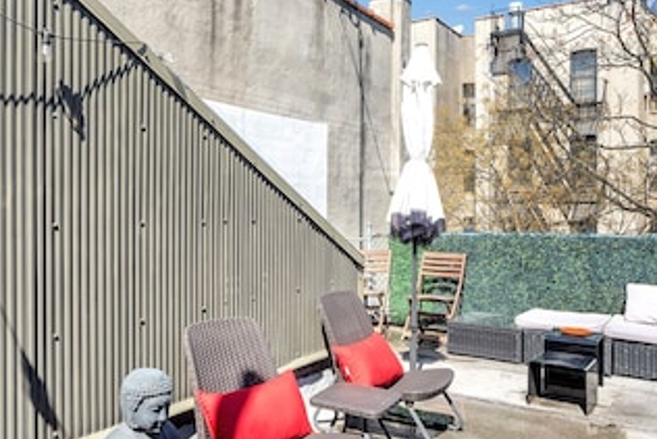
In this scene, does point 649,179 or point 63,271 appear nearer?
point 63,271

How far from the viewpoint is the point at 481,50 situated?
18160mm

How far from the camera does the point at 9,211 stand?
10.6 ft

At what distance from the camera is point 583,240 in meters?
9.24

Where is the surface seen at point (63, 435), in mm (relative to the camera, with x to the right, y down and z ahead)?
(-1475, 1201, 3537)

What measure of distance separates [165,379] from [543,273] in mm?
7282

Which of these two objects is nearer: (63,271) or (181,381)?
(63,271)

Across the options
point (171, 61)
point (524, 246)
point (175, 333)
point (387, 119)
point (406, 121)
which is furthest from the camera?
point (387, 119)

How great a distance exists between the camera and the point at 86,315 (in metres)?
3.68

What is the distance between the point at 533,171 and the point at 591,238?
5194 millimetres

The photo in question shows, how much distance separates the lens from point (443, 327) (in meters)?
9.43

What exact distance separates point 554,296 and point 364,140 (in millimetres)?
4204

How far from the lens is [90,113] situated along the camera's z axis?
374cm

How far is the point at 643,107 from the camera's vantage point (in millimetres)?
16440

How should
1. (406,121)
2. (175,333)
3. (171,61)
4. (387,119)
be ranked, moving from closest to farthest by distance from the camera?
(175,333), (406,121), (171,61), (387,119)

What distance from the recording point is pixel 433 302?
10149 millimetres

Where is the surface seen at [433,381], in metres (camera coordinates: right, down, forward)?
(0.79, 1.27, 5.36)

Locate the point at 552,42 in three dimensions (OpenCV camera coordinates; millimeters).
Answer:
(5187, -4190, 16473)

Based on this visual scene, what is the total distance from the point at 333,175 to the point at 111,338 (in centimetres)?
732

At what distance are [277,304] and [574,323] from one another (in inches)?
161

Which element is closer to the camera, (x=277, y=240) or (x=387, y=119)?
(x=277, y=240)

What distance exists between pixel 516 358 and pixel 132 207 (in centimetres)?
547

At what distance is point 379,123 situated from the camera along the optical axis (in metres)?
12.4
